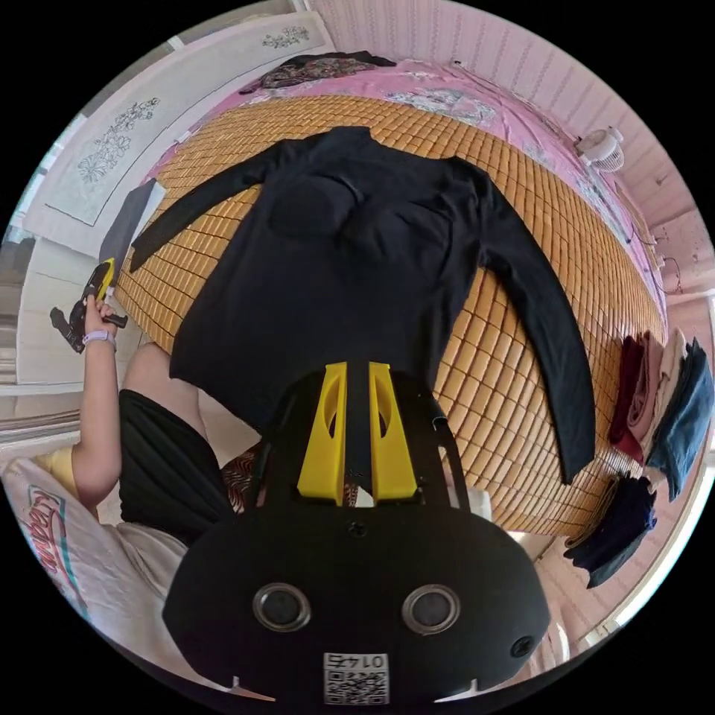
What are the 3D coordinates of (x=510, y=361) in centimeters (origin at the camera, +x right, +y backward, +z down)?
(23.3, -26.5, -0.3)

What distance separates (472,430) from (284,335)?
30.2cm

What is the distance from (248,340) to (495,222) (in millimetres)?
458

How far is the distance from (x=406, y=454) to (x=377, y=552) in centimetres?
3.5

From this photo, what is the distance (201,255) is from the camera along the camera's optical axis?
0.31 m

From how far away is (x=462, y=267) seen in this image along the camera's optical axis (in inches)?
10.40

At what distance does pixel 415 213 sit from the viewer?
0.27m

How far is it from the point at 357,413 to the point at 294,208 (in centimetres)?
33.4

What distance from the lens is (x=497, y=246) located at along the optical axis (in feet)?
0.87

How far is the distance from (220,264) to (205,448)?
351mm

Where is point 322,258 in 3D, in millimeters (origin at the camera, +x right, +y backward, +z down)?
(-47, -277, -150)

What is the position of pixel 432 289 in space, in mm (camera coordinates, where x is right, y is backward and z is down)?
(104, -264, -101)

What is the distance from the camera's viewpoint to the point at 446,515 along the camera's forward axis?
0.04 metres

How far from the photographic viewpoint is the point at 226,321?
11.47 inches

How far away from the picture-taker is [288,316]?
283 mm

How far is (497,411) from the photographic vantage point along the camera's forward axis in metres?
0.27

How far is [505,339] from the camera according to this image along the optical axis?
0.27 meters

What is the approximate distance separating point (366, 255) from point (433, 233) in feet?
0.36
